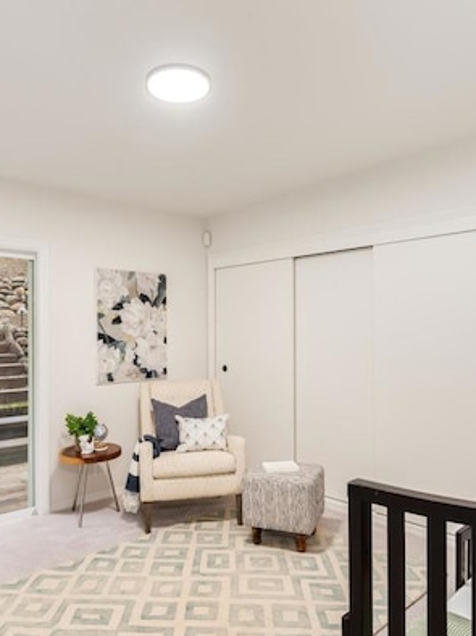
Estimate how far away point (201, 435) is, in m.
3.568
